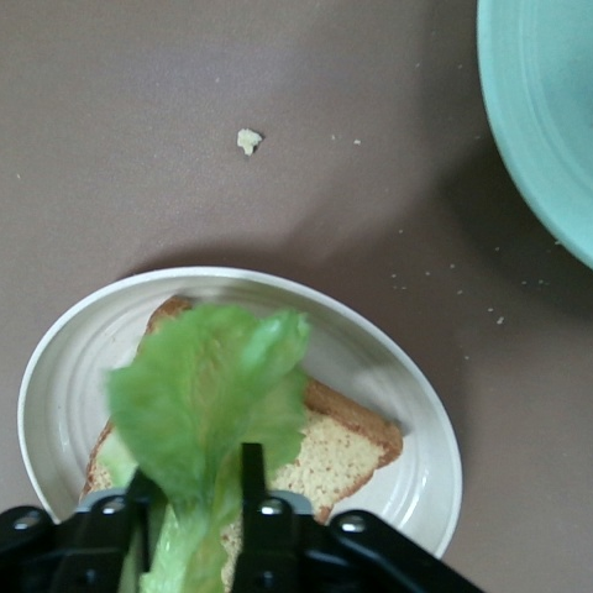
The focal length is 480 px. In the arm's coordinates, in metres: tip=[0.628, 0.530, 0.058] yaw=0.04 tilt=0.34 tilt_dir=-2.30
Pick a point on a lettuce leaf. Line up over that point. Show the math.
Lettuce leaf: pixel (204, 400)
Going straight down, the gripper lands at: (206, 472)
Gap right in the image ~ 0.004 m
Gap up in the image ~ 0.036 m
Image right, in the arm's axes = (cos(yaw), sin(yaw)) = (cos(0.04), sin(0.04)) = (0.999, 0.040)
Image up, in the arm's axes = (-sin(yaw), cos(yaw)) = (-0.040, 0.999)
Move = gap right * image right + gap up * image up = 0.004 * (0.999, 0.040) + 0.036 * (-0.040, 0.999) = (0.003, 0.036) m
New position = tip + move = (0.628, 0.530) + (0.003, 0.036) = (0.631, 0.566) m
Length of the move = sqrt(0.003**2 + 0.036**2) = 0.036 m
Already lined up (within 0.02 m)? 0.036 >= 0.02, so no
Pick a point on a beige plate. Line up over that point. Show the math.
Beige plate: pixel (63, 395)
Going straight down, the gripper lands at: (206, 472)
Gap right in the image ~ -0.087 m
Gap up in the image ~ -0.012 m, after correcting for the viewing angle (in raw pixels, the point is above the landing spot)
Image right, in the arm's axes = (cos(yaw), sin(yaw)) = (cos(0.04), sin(0.04)) = (0.999, 0.040)
Image up, in the arm's axes = (-sin(yaw), cos(yaw)) = (-0.040, 0.999)
Move = gap right * image right + gap up * image up = -0.087 * (0.999, 0.040) + (-0.012) * (-0.040, 0.999) = (-0.086, -0.015) m
New position = tip + move = (0.628, 0.530) + (-0.086, -0.015) = (0.542, 0.515) m
Length of the move = sqrt((-0.086)**2 + (-0.015)**2) = 0.087 m
Already lined up (within 0.02 m)? 0.087 >= 0.02, so no
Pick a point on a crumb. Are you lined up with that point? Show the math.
Crumb: pixel (247, 141)
Going straight down, the gripper lands at: (206, 472)
Gap right in the image ~ 0.002 m
Gap up in the image ~ 0.105 m
Image right, in the arm's axes = (cos(yaw), sin(yaw)) = (cos(0.04), sin(0.04)) = (0.999, 0.040)
Image up, in the arm's axes = (-sin(yaw), cos(yaw)) = (-0.040, 0.999)
Move = gap right * image right + gap up * image up = 0.002 * (0.999, 0.040) + 0.105 * (-0.040, 0.999) = (-0.002, 0.105) m
New position = tip + move = (0.628, 0.530) + (-0.002, 0.105) = (0.626, 0.635) m
Length of the move = sqrt((-0.002)**2 + 0.105**2) = 0.105 m
Lined up (within 0.02 m)? 0.105 >= 0.02, so no
